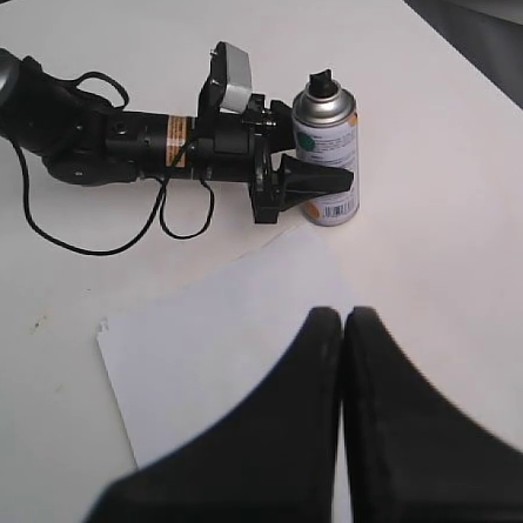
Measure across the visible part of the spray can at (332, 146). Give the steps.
Actual size ≈ 5.4 cm
Edge pixels: (296, 148), (357, 146)
Apparent size = sqrt((357 - 296)^2 + (148 - 146)^2) = 61 px
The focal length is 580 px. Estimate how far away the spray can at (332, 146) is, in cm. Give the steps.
Distance = focal length * actual size / apparent size = 580 * 5.4 / 61 = 51.3 cm
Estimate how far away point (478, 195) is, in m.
0.599
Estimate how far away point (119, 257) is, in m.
0.591
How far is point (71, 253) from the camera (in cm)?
59.9
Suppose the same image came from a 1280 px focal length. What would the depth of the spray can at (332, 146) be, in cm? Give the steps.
Distance = focal length * actual size / apparent size = 1280 * 5.4 / 61 = 113.3 cm
